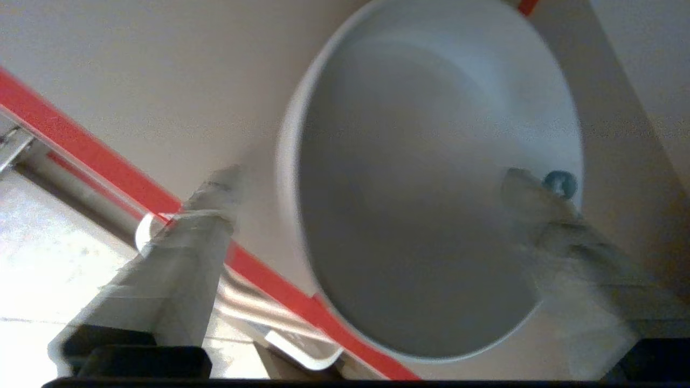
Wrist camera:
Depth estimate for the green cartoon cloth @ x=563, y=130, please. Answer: No green cartoon cloth visible.
